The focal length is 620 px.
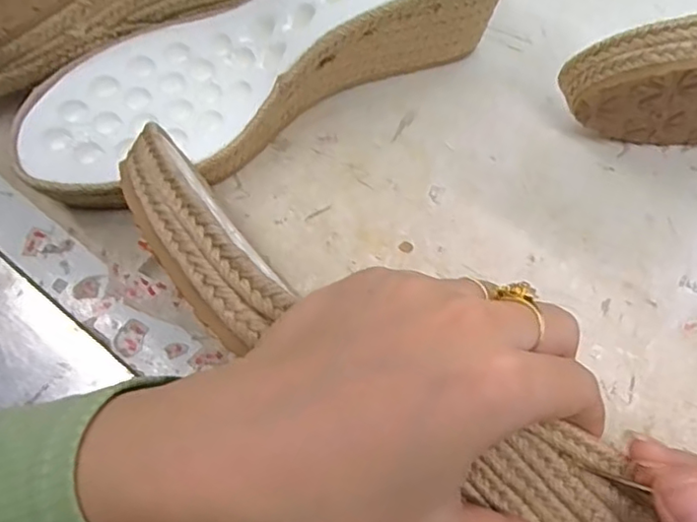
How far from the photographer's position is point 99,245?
31.0 cm

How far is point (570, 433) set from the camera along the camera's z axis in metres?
0.205

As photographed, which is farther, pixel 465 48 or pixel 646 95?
pixel 465 48

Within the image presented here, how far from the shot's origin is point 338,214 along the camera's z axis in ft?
1.020

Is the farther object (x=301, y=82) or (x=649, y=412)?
(x=301, y=82)

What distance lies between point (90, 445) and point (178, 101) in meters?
0.194

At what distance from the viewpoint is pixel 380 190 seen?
0.314 metres

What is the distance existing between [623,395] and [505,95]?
16.9cm

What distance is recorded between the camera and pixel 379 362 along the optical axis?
16.6 centimetres

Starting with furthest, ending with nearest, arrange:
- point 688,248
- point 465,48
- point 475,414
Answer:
point 465,48 > point 688,248 > point 475,414

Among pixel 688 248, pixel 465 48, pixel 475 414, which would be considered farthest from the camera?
pixel 465 48

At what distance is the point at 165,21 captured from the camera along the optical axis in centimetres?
33.5

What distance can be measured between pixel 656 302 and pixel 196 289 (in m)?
0.208

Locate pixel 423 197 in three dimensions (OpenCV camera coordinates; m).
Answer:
(0.038, -0.032, 0.312)

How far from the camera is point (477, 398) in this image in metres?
0.158

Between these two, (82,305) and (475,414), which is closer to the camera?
(475,414)

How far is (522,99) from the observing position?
334mm

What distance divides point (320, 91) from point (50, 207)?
148mm

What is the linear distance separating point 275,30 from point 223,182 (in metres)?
0.080

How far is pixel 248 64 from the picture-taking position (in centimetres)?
31.8

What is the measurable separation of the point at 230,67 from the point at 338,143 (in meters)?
0.066

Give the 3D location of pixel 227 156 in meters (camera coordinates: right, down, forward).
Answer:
(-0.058, -0.050, 0.306)

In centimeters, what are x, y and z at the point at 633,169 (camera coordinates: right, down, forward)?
(14.7, -4.7, 31.2)
